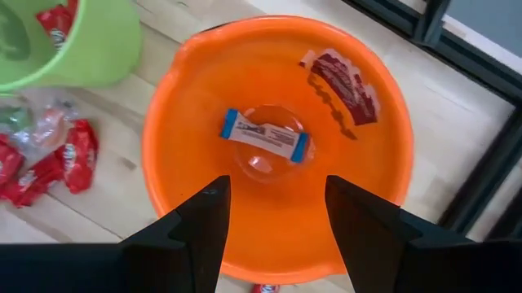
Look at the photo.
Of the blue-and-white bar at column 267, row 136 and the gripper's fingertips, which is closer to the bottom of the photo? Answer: The gripper's fingertips are nearer the bottom of the photo than the blue-and-white bar at column 267, row 136.
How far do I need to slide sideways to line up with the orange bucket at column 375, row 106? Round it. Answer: It's 7 centimetres to the right.
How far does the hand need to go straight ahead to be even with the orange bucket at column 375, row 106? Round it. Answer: Around 8 centimetres to go.
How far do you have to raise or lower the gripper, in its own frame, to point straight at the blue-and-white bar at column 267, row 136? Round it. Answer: Shift 3 centimetres down.
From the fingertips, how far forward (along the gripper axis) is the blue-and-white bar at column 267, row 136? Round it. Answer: 17 centimetres.
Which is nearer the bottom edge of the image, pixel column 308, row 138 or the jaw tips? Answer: The jaw tips are closer to the bottom edge than pixel column 308, row 138.
